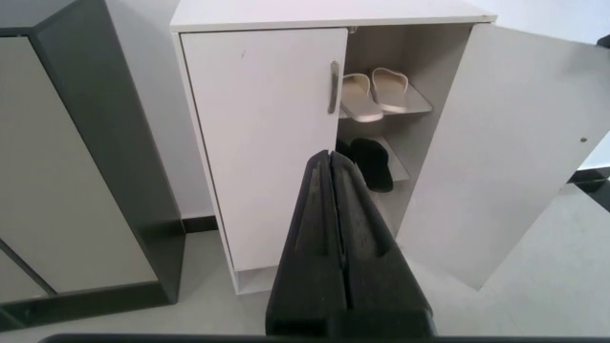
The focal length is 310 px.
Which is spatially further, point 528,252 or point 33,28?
point 528,252

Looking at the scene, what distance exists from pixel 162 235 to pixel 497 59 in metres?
0.796

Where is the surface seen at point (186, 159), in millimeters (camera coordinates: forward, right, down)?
(856, -319, -34)

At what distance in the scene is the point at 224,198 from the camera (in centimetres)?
62.3

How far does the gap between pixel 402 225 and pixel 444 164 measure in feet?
0.787

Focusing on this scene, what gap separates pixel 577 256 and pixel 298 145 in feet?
3.501

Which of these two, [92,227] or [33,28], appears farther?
[92,227]

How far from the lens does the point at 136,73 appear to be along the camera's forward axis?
693mm

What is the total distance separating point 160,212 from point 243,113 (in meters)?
0.442

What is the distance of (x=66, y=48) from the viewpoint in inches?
17.90

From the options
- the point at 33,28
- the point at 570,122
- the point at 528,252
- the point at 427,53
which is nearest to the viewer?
the point at 33,28

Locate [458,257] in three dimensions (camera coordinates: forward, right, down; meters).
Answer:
(0.803, 0.385, 0.217)

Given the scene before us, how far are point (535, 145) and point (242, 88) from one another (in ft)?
1.648

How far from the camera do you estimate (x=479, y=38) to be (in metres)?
0.502

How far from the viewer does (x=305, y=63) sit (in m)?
0.471

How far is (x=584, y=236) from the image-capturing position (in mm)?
1092

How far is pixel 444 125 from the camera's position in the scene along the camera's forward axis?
62.2 centimetres

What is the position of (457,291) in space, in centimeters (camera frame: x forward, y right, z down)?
(93.3, 44.6, 35.4)

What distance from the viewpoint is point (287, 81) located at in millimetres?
484

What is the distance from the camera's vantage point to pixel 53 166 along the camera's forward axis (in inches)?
20.11

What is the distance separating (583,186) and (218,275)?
142.2 cm

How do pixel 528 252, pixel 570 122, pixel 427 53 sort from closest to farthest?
1. pixel 570 122
2. pixel 427 53
3. pixel 528 252

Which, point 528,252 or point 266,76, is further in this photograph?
point 528,252
